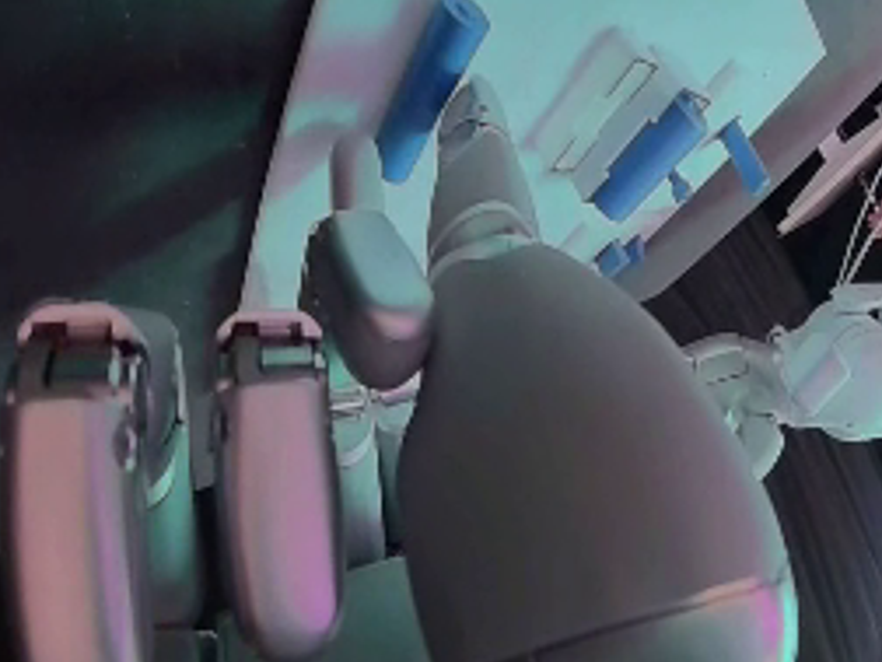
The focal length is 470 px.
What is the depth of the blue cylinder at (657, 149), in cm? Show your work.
Actual size ≈ 6.1 cm
Edge pixels: (600, 208), (701, 106)
Size in the image = √((701 - 600)² + (208 - 106)²) = 144 px
Depth = focal length · actual size / size in the image = 470 · 6.1 / 144 = 19.9 cm
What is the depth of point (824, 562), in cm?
146.4
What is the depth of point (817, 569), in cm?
142.2
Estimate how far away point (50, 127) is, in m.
0.09
